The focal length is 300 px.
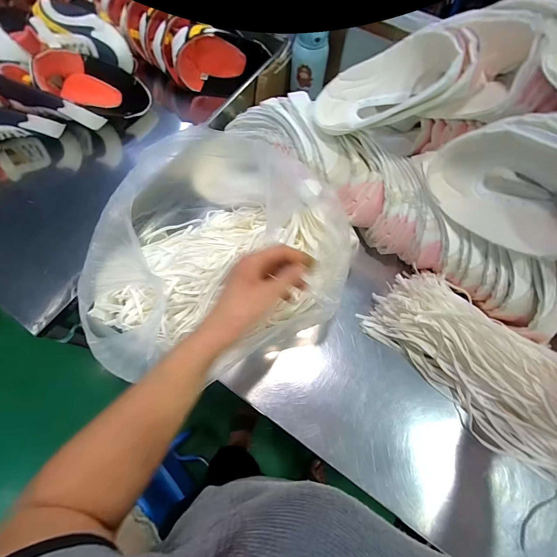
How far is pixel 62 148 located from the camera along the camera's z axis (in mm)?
734

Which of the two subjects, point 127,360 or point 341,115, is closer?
point 127,360

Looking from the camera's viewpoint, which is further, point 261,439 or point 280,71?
point 261,439

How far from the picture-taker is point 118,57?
69.9cm

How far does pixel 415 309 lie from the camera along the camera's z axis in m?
0.49

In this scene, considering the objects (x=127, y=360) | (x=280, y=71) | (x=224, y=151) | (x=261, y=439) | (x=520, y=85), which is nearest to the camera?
(x=127, y=360)

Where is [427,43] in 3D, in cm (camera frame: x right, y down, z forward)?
(24.5, -38.6, 49.7)

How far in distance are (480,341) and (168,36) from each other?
2.948ft

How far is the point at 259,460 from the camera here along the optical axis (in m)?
1.18

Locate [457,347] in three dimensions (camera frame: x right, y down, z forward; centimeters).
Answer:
(28.5, 10.9, 48.0)

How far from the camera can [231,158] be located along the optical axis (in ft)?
2.04

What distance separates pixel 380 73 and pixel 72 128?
2.308 ft

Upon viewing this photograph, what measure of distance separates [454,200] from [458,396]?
0.32m

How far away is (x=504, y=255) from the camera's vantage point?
1.470ft

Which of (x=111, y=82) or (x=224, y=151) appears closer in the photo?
(x=224, y=151)

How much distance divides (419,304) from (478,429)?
8.48 inches

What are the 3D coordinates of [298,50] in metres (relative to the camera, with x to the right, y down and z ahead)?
(0.045, -0.510, 0.676)

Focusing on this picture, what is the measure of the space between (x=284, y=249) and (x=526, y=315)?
0.41m

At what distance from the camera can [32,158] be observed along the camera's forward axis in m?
0.74

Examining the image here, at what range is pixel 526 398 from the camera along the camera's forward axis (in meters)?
0.45

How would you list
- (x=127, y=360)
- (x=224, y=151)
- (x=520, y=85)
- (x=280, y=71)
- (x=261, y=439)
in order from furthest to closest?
(x=261, y=439) → (x=280, y=71) → (x=224, y=151) → (x=520, y=85) → (x=127, y=360)

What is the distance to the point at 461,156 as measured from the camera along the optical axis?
1.436ft

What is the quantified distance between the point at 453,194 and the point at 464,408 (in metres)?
0.34
